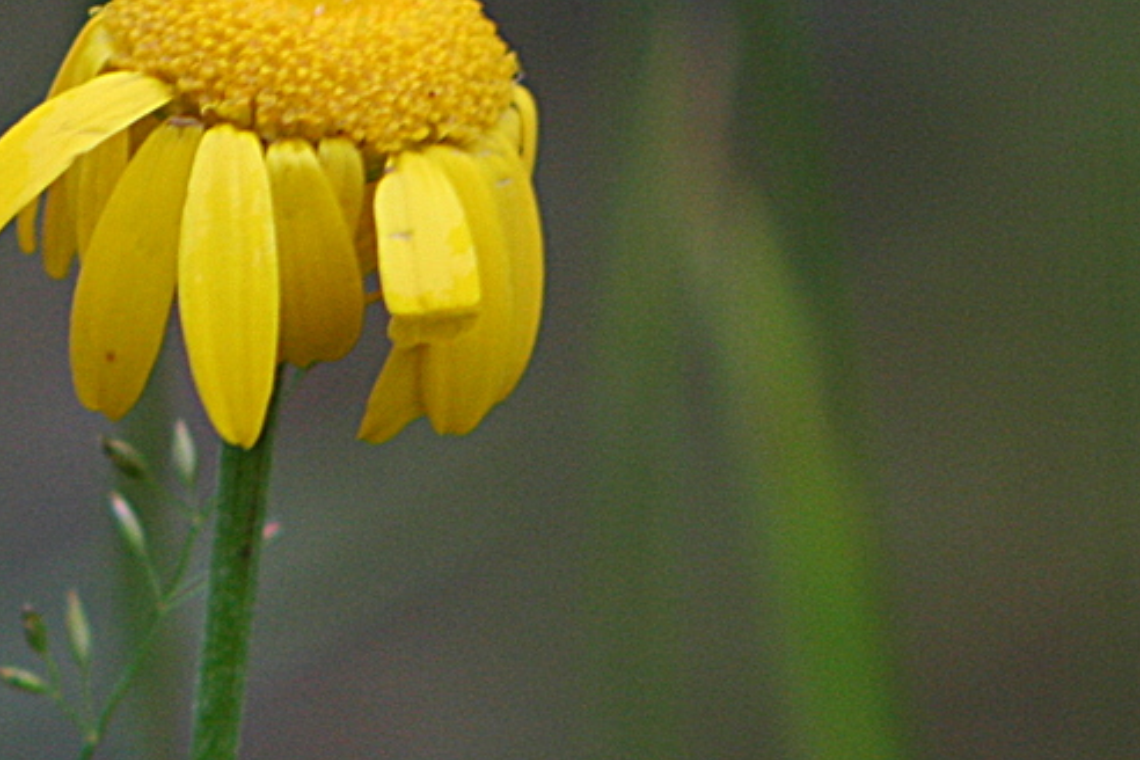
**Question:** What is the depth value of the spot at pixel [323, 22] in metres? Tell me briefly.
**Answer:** Roughly 0.129 metres.

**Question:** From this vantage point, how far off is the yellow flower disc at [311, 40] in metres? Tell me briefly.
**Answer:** That's 0.128 metres.

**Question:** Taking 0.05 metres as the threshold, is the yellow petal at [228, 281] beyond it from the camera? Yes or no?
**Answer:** Yes

